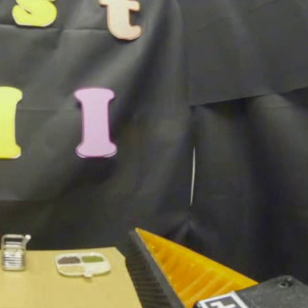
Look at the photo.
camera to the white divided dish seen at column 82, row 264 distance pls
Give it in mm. Estimated at 815 millimeters.
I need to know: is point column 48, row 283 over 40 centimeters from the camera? Yes.
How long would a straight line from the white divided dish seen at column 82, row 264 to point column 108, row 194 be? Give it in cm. Best guess: 38.2 centimeters.
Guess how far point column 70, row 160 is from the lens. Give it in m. Somewhere near 1.066 meters.
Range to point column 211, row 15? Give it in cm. It's 117.3 centimeters away.
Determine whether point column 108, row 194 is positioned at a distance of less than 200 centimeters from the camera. Yes.
